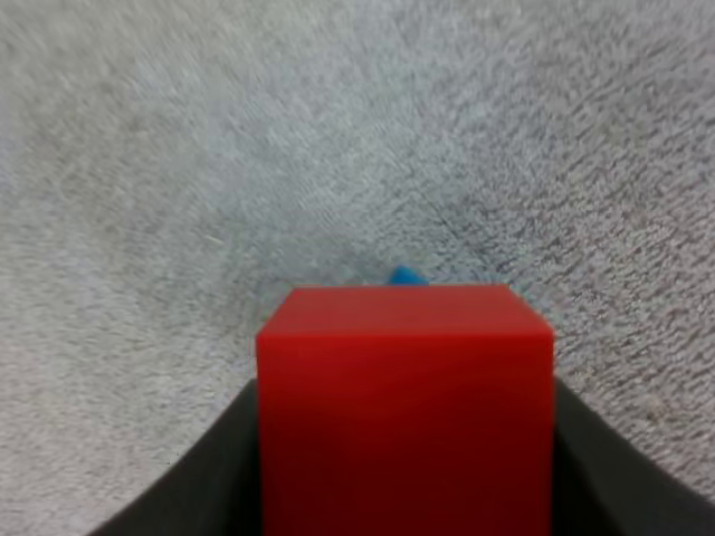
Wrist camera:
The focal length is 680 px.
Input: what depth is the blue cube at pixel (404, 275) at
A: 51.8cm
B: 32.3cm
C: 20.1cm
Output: C
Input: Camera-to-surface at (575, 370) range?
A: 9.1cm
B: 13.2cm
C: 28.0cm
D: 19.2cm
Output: D
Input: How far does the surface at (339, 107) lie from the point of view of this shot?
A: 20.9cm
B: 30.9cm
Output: A
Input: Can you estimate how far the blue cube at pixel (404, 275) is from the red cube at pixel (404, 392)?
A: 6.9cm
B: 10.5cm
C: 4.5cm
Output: B
